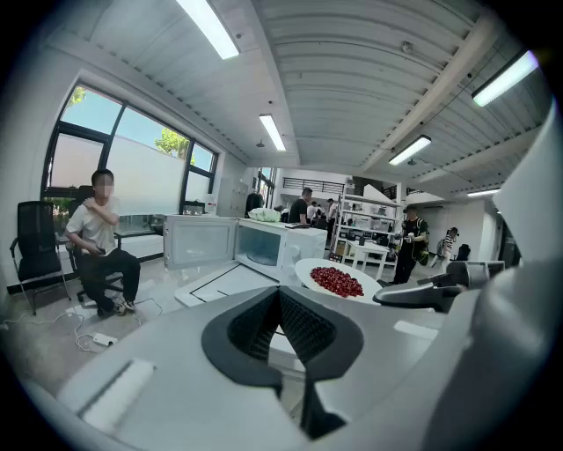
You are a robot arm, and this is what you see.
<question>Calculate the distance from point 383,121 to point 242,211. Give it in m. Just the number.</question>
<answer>4.02</answer>
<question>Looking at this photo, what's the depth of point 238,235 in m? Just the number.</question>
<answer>0.72</answer>
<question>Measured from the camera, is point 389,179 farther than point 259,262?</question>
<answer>Yes</answer>
